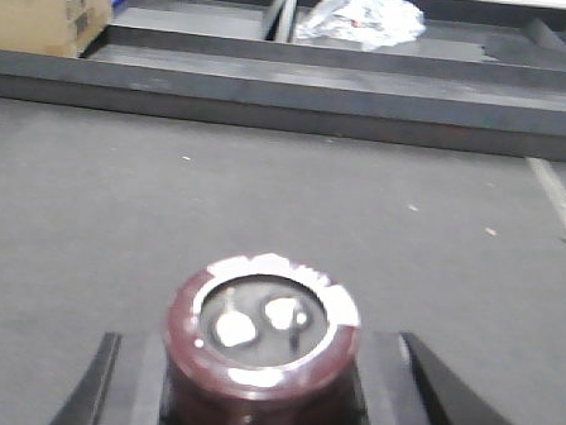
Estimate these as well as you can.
Query: Find the depth of the stubby dark-maroon cylindrical capacitor at <262, 368>. Use cm. Leave out the unit.
Result: 9.4
Query: The spot at <177, 326> — depth in cm? Leave out the unit.
Result: 9.7
Query: Tell me if the spot at <475, 37> is beyond 100 cm from the camera. (Y/N)
Result: Y
Query: What is the true 3D distance from the spot at <475, 37> to the stubby dark-maroon cylindrical capacitor at <262, 368> in cm? Leave out the unit.
Result: 179.4
